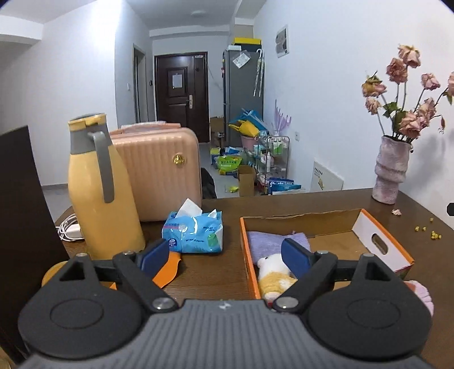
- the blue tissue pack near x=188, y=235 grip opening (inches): 3.1
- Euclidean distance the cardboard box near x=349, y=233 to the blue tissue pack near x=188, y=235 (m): 0.411
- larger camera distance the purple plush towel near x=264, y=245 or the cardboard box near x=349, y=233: cardboard box
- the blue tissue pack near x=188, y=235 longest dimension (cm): 13.0
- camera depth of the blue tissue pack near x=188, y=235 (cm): 43.7
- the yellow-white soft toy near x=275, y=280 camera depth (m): 0.309
